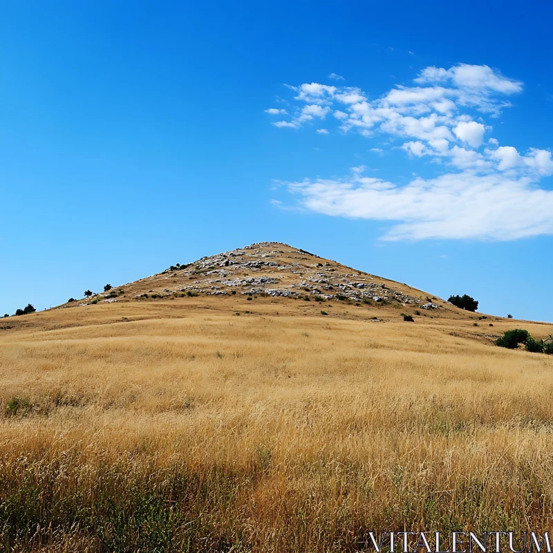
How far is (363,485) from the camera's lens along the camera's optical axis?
499 cm

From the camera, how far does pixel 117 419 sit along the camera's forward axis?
812 centimetres

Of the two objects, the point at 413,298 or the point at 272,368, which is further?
the point at 413,298

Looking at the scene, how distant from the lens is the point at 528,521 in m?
4.54

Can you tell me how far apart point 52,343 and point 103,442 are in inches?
776

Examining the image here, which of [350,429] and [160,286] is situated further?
[160,286]

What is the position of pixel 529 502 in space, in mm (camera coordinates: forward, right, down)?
(4844, 3054, 2736)

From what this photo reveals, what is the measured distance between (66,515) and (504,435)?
6.88 m

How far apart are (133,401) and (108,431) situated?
14.8 ft

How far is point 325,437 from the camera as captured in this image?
690 centimetres

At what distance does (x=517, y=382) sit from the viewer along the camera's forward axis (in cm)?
1372

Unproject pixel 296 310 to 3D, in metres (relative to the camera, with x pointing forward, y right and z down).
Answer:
(53.28, 2.71, 4.46)

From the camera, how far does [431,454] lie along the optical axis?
5.90 metres

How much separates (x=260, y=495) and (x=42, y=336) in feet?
103

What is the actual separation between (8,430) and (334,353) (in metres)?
16.1

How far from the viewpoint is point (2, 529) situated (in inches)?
168

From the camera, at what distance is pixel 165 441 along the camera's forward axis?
20.8ft

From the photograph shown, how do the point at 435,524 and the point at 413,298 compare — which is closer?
the point at 435,524

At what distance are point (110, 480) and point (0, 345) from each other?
24144 mm

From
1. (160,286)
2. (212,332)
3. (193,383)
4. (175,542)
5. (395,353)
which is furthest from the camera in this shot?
(160,286)

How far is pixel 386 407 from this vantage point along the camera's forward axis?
9.33m

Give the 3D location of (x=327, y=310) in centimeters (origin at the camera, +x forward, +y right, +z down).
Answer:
(5484, 705, 459)

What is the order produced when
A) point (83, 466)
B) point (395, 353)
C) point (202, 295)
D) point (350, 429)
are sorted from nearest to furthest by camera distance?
1. point (83, 466)
2. point (350, 429)
3. point (395, 353)
4. point (202, 295)
